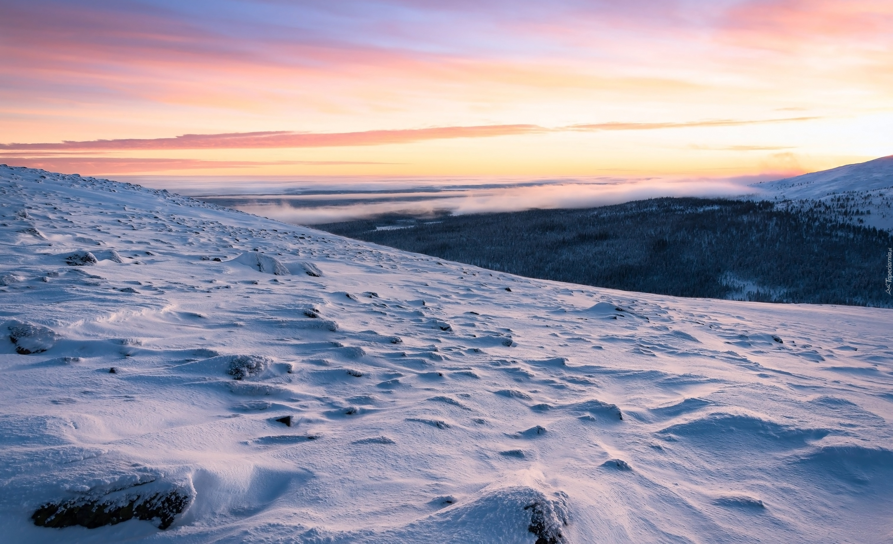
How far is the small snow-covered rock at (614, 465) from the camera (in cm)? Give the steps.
Endpoints: (601, 464), (631, 469)
True size: about 19.9 cm
Size in pixels = sqrt((631 - 601)^2 + (469 - 464)^2) = 30 px
Focal length: about 480 px
Distance = focal length * true size / size in pixels = 480 * 19.9 / 30 = 318.4 cm
